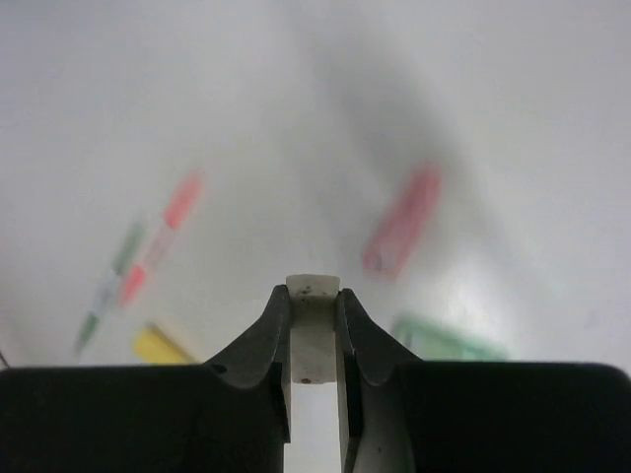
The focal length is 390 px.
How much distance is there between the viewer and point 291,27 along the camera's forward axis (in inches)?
12.34

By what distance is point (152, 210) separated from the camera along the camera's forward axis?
0.348 metres

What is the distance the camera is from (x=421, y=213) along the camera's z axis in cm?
30.0

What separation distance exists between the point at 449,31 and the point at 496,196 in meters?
0.130

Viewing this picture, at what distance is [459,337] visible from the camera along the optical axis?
30.0 centimetres

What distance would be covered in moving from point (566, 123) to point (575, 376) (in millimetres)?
303

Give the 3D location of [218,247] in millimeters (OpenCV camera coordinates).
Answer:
(-91, 6, 337)

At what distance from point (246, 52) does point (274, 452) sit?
326 millimetres

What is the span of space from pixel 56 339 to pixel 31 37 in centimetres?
29.0

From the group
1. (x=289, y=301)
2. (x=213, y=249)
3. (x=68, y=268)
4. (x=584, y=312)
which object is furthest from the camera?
(x=68, y=268)

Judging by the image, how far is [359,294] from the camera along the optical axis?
314 mm

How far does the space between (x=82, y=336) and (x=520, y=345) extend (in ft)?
1.281

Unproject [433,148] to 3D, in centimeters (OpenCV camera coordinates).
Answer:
(8.5, -7.1, 29.6)

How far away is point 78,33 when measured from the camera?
0.354 metres

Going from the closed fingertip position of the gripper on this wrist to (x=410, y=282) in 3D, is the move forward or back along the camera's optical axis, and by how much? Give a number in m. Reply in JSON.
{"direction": "forward", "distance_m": 0.156}

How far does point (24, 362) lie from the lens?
38.8 centimetres

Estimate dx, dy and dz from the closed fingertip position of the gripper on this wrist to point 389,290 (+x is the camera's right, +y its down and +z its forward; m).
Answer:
(0.056, 0.017, 0.160)

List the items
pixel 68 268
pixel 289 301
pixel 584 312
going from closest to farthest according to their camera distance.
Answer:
1. pixel 289 301
2. pixel 584 312
3. pixel 68 268

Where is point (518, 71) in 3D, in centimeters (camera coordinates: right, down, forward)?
(14.3, -12.4, 28.1)

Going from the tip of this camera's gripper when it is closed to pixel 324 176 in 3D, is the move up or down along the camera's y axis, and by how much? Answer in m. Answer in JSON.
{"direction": "up", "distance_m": 0.074}

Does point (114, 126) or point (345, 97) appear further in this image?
point (114, 126)

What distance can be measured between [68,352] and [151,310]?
0.345ft

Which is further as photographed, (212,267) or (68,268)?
(68,268)

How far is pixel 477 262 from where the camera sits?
294mm

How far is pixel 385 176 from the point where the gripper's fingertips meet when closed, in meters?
0.179

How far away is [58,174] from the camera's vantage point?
36.7cm

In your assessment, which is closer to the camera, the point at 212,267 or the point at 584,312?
the point at 584,312
